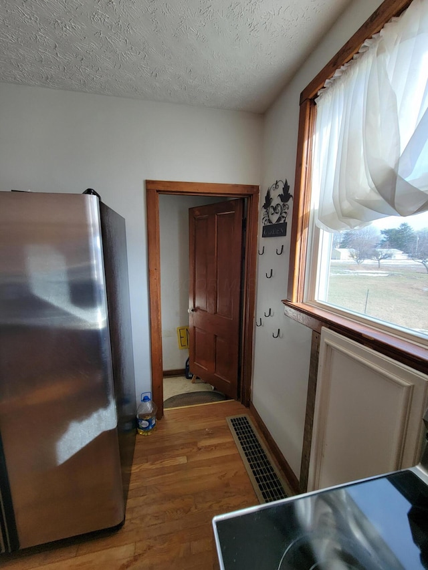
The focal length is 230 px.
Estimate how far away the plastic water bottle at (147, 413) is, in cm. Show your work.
Opposite edges: (146, 392), (146, 435)
Real size ≈ 36.1 cm
Apparent size = 435 − 392 = 43 px
Depth = focal length × real size / apparent size = 230 × 36.1 / 43 = 193.1 cm
